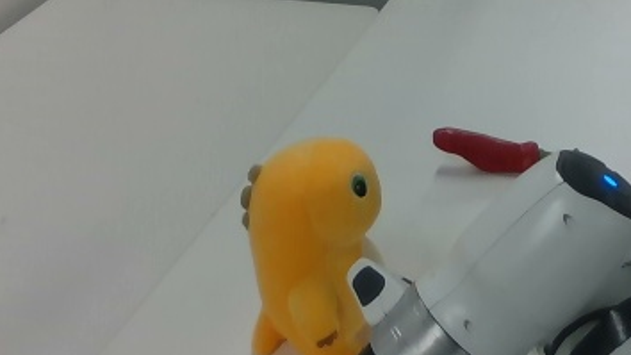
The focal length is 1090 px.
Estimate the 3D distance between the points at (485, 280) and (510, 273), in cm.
1.6
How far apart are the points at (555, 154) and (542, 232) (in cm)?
5.5
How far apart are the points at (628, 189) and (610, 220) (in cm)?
3.9
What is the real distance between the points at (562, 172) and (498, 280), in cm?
7.4
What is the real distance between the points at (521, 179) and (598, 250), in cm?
6.5
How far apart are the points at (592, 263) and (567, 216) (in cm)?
3.2
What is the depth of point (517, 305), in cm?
64.3
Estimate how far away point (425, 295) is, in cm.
66.9
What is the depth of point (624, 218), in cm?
63.1
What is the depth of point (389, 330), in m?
0.680
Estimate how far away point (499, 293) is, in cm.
64.4
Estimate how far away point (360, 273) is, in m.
0.733
